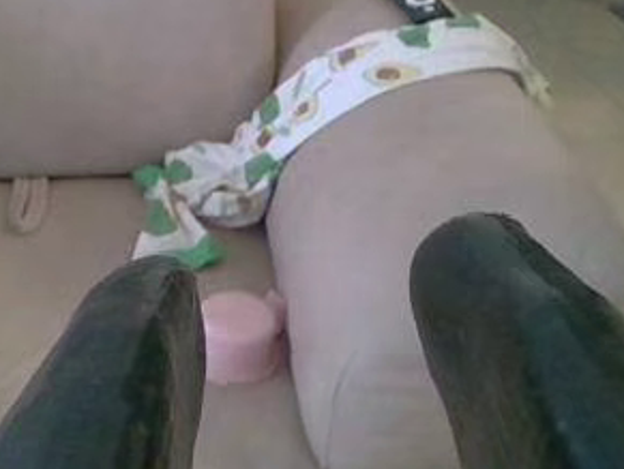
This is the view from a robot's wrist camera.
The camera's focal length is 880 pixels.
Question: I'd like to know how much farther point (380, 112) is than point (11, 425) from where the camera is. Reply in plain English.
Answer: 68.8 centimeters.

Question: which one closer to camera, point (331, 251) or point (191, 54)? Reply in plain English.
Answer: I'd say point (331, 251).

Question: Does the camera see point (423, 279) at a greater distance than point (230, 193)? (yes/no)
Answer: No

Question: From this vantage point, how far off is point (573, 307)? Reply in plain English.
Answer: Somewhere near 7.9 centimeters.

